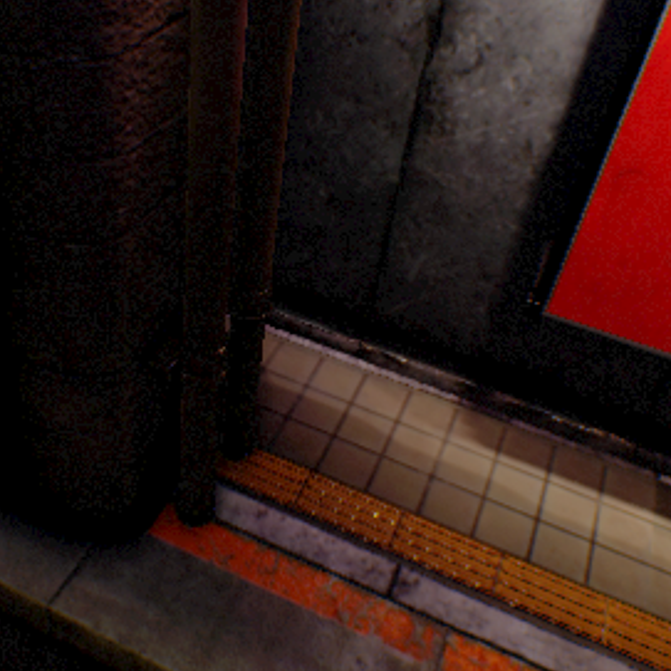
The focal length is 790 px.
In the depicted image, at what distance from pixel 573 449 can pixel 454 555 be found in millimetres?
1329

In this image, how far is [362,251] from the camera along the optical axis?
18.3 ft

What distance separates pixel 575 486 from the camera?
5415 millimetres

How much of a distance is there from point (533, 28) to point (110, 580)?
381 cm

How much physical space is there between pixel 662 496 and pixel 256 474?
2.69 meters

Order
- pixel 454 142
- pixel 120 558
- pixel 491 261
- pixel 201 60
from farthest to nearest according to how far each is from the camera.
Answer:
pixel 491 261 > pixel 454 142 > pixel 120 558 > pixel 201 60

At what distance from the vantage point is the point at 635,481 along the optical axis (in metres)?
5.53

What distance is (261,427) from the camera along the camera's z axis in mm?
5374

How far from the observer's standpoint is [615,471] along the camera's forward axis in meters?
5.56

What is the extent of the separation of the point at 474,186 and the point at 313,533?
234 cm

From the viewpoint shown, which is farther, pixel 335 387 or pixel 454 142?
pixel 335 387

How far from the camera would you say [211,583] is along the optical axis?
4.51 m

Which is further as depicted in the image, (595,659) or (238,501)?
(238,501)

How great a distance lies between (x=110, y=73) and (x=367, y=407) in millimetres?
3378

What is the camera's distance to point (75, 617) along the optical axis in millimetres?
4232

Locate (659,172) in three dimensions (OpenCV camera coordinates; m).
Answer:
(1.51, -0.78, 3.82)

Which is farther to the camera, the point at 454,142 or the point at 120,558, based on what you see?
the point at 454,142

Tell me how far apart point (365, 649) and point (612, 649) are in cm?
139

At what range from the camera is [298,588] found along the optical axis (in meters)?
4.57

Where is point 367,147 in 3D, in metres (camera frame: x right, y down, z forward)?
(0.19, -1.21, 5.05)

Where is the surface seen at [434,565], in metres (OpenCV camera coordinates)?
(0.56, 1.34, 4.79)

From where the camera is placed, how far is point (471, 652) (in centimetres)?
446

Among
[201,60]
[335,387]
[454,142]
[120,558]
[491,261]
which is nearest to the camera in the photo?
[201,60]
